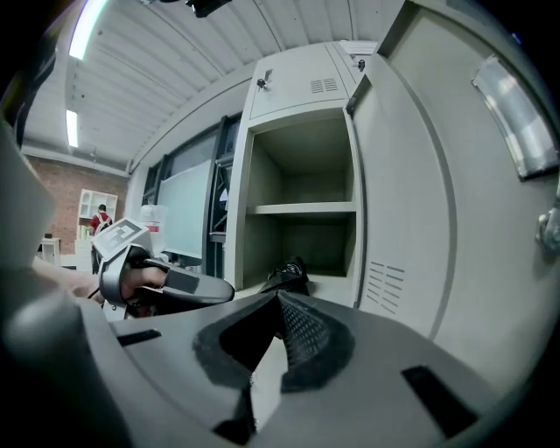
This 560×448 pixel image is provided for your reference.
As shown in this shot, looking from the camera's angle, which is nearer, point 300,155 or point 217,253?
point 300,155

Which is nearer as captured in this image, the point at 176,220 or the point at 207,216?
the point at 207,216

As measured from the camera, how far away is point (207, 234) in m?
1.189

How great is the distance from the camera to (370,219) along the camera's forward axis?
0.191 metres

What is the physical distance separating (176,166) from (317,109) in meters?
2.466

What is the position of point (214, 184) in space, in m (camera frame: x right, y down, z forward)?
(-0.667, -0.400, 1.231)

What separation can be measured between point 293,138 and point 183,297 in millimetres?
418

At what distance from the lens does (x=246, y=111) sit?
314 millimetres

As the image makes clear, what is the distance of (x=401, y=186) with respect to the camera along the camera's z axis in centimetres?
12.4

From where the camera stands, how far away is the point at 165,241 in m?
1.007

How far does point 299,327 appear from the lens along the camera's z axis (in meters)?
0.073

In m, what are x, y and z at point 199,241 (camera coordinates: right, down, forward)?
(-0.886, 0.202, 1.315)

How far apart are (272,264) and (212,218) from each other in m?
0.946

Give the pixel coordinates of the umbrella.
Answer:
(287, 275)

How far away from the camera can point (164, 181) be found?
1.838 metres

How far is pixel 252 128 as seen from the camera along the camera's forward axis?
0.303 meters

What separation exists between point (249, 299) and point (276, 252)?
473 mm
